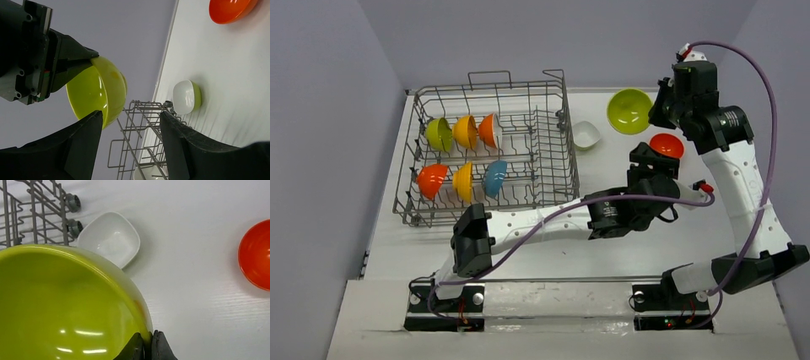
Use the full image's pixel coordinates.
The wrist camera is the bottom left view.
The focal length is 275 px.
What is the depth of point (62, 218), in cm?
48.1
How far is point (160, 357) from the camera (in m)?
0.102
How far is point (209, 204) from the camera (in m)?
0.489
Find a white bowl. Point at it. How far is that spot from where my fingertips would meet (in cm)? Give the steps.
Where the fingertips would meet: at (149, 337), depth ≈ 14.9 cm
White bowl: at (109, 237), depth ≈ 50.3 cm
Forward = object depth − fingertip depth = 50.3 − 14.9 = 35.4 cm
Right of the fingertips ≈ -8.6 cm
Down from the fingertips ≈ -13.7 cm
Straight-line distance = √(forward² + right² + down²) = √(35.4² + (-8.6)² + (-13.7)²) = 38.9 cm
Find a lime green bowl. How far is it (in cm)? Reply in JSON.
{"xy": [50, 317], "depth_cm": 19.4}
